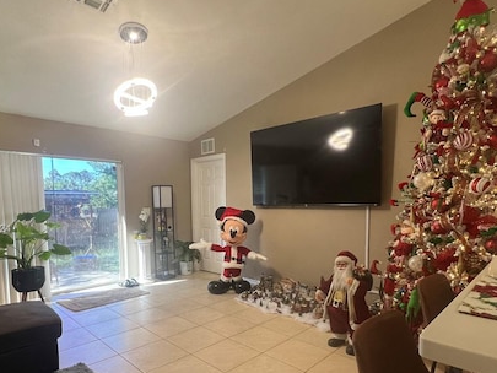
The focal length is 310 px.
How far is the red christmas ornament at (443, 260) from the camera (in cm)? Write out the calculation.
Edge pixels: (455, 248), (435, 269)
Real span ≈ 19.0 cm
Apparent span = sqrt((455 - 435)^2 + (269 - 248)^2) = 29 px
Distance = focal length * real span / apparent span = 310 * 19.0 / 29 = 203.1 cm
